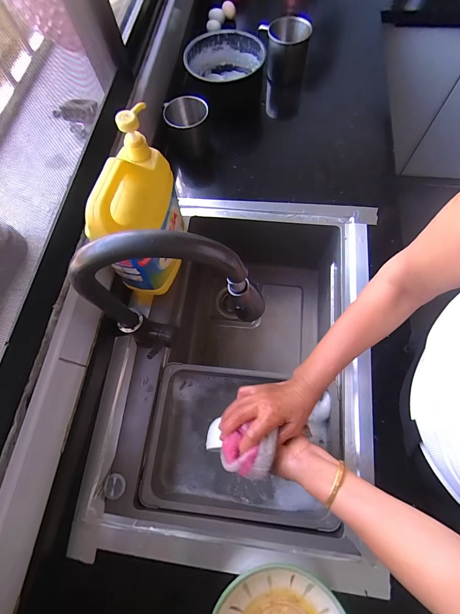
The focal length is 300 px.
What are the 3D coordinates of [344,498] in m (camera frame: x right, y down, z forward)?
(0.139, 0.230, 0.352)

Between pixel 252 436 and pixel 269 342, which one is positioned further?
pixel 269 342

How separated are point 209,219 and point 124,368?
39.4cm

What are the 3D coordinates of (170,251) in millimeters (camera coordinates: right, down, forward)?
(-58, -55, 294)

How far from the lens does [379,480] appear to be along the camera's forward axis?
476 mm

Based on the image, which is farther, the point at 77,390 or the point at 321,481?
the point at 77,390

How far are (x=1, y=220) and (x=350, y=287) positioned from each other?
2.285 feet

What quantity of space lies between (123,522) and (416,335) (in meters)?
0.616

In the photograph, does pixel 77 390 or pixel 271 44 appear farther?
pixel 271 44

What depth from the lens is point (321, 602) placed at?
42.4 centimetres

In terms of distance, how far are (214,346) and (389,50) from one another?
46.22 inches

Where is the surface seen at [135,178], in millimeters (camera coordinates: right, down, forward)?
(-138, -189, 440)

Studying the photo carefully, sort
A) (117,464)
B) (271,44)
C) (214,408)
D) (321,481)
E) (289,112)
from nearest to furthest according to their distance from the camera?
(321,481), (117,464), (214,408), (271,44), (289,112)

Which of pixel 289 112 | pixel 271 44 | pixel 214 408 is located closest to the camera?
pixel 214 408

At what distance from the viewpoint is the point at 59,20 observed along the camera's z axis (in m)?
0.657

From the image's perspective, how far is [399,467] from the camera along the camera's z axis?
0.479 metres

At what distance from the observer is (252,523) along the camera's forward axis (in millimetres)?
494

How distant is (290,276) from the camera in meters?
0.868

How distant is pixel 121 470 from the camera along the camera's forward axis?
52.8cm

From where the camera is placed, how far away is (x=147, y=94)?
2.300 feet

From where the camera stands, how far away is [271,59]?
0.793 metres

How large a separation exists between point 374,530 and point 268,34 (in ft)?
3.537

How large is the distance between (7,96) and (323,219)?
30.32 inches
